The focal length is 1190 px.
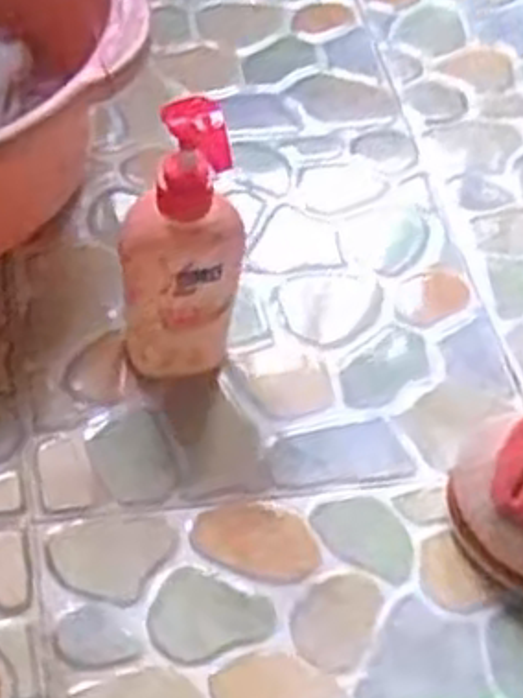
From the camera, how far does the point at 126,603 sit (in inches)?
24.30

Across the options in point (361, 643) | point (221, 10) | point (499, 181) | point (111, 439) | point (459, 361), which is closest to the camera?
point (361, 643)

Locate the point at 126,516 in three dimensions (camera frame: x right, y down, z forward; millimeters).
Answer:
(-74, 92, 651)

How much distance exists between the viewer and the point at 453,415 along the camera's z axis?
722 millimetres

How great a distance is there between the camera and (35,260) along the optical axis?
75.1cm

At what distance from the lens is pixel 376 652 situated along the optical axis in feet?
2.010

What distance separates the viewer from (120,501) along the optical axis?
656 mm

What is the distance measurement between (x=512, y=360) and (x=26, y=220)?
31.2 cm

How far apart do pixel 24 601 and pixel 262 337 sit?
228 millimetres

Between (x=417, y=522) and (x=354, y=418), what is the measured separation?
0.251 feet

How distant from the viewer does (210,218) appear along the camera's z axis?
62.7cm

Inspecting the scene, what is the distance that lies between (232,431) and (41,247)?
6.91 inches

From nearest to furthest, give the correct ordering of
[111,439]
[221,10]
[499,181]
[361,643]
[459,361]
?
1. [361,643]
2. [111,439]
3. [459,361]
4. [499,181]
5. [221,10]

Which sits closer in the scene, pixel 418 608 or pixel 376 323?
pixel 418 608

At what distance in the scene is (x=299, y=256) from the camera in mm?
790

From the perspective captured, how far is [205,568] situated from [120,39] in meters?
0.311

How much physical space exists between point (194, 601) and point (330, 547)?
3.24 inches

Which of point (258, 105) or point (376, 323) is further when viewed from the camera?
point (258, 105)

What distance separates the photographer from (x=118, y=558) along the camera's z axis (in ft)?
2.079

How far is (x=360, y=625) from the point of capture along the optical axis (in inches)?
24.65

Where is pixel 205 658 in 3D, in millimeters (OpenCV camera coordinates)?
(-29, 156, 603)

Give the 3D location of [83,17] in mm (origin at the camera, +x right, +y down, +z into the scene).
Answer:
(-135, -252, 897)

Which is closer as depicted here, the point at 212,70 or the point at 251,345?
the point at 251,345
